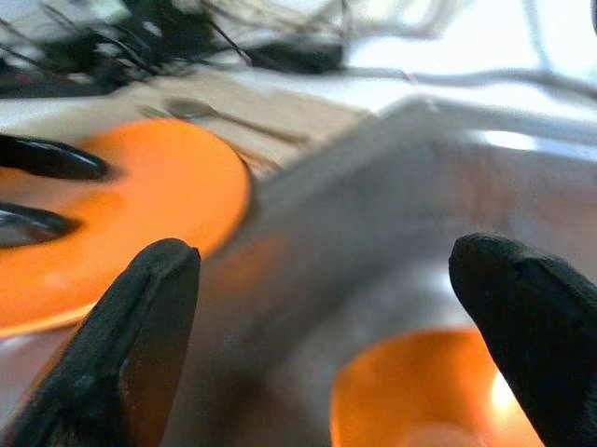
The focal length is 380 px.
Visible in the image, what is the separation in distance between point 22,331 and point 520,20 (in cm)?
46.4

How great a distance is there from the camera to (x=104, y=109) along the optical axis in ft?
1.477

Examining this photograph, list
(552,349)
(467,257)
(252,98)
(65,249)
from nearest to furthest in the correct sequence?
(552,349)
(467,257)
(65,249)
(252,98)

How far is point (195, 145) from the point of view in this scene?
31.9cm

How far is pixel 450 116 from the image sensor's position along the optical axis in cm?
35.1

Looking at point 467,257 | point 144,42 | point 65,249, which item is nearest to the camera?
point 467,257

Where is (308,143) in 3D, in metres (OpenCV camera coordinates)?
(0.011, -0.061, 0.326)

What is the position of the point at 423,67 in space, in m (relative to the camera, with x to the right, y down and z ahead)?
(0.148, -0.169, 0.431)

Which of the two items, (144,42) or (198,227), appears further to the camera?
(144,42)

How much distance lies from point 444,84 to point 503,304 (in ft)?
1.289

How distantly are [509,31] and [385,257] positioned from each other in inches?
10.18

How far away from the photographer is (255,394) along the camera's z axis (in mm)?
252

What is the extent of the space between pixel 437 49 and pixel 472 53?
0.132 ft

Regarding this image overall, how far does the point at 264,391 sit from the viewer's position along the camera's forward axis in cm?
25.6

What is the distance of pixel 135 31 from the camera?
1.977 ft

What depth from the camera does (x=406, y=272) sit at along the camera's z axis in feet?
1.224

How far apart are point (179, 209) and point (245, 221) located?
4.8cm

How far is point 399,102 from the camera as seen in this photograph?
0.389 meters

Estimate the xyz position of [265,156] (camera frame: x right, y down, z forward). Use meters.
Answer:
(-0.026, -0.048, 0.312)

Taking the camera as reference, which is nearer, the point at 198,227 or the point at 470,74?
the point at 198,227

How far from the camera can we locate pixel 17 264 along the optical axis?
21.5cm

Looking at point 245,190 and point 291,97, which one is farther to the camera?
point 291,97
